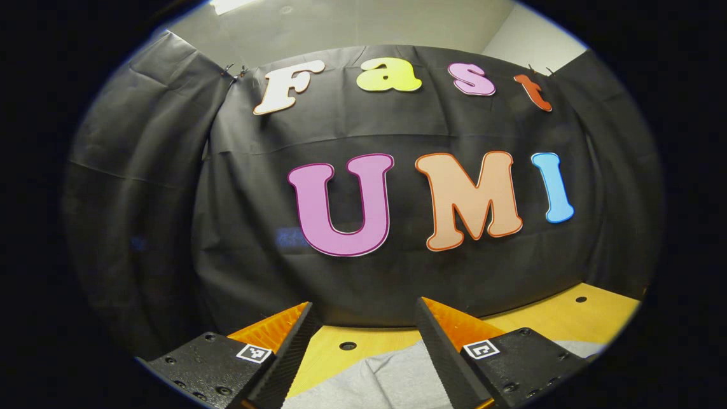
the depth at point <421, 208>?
Maybe 566 millimeters.
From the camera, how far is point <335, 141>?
Estimated at 621 millimeters.
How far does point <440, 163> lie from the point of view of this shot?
Maybe 561 millimeters.
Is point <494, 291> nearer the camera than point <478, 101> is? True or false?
True
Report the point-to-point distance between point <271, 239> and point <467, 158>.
Straight line: 691 millimeters.
